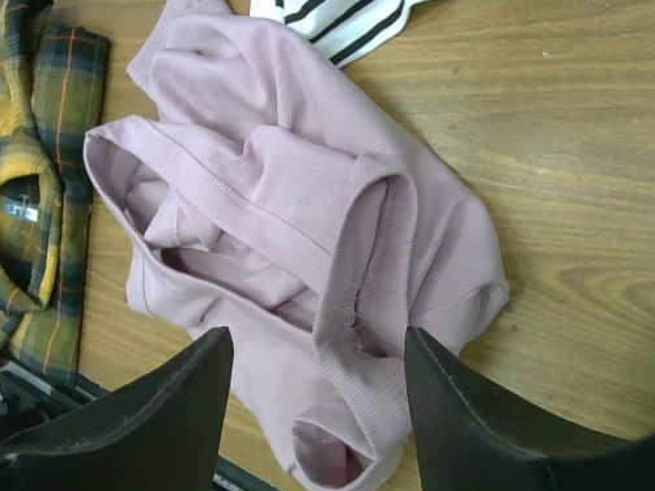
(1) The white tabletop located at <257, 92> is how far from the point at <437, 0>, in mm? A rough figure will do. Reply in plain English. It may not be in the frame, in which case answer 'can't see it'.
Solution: can't see it
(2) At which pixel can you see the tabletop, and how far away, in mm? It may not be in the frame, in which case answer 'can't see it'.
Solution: <595, 124>, 244 millimeters
